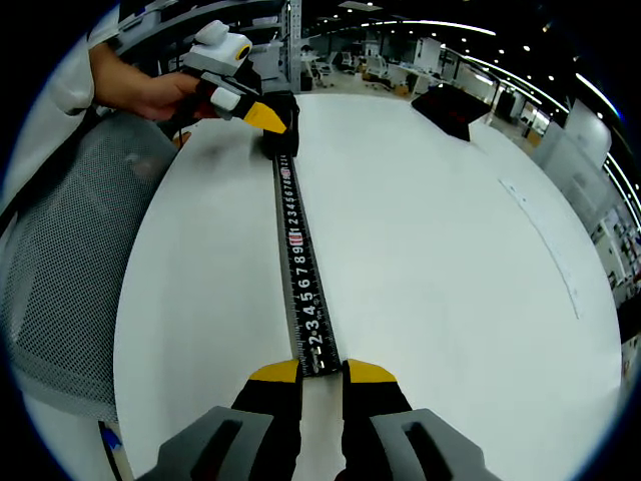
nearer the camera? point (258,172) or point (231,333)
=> point (231,333)
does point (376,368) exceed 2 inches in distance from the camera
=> yes
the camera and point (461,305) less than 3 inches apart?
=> no
